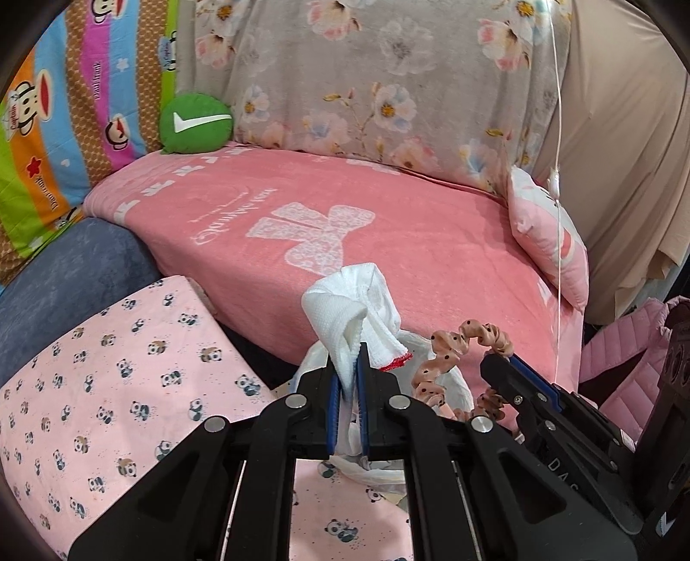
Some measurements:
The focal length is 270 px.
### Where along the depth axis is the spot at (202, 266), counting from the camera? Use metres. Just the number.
0.482

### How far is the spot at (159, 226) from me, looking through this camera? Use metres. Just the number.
0.502

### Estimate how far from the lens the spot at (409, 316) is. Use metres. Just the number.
0.414

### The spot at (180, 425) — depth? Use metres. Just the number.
0.256

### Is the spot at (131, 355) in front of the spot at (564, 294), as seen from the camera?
yep

